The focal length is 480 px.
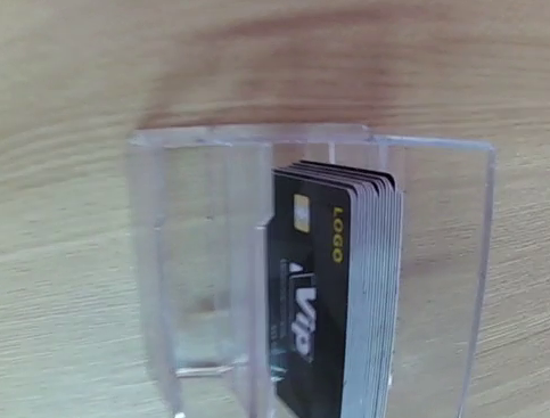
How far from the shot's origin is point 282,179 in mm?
156

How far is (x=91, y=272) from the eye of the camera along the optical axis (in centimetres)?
19.0

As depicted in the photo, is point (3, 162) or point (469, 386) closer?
point (3, 162)

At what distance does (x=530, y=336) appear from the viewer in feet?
0.70

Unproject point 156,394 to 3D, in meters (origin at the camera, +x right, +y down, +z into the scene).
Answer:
(-0.054, 0.083, 0.202)

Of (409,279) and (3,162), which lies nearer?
(3,162)

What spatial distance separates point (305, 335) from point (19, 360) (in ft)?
0.46

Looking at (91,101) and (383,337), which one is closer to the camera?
(383,337)

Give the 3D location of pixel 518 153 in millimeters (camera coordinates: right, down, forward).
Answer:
(112, -29, 198)

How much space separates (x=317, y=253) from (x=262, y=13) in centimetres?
10.0

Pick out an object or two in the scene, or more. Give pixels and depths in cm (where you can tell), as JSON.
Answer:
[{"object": "credit cards", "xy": [337, 314], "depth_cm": 13.4}, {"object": "clear stand", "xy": [438, 291]}]

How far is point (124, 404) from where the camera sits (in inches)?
7.93

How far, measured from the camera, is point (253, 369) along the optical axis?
0.20 metres

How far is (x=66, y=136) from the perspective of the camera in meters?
0.18

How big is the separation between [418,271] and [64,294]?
0.15 metres

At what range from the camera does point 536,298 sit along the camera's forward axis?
211 mm

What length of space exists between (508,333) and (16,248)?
0.23 meters

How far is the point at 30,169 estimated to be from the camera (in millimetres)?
180
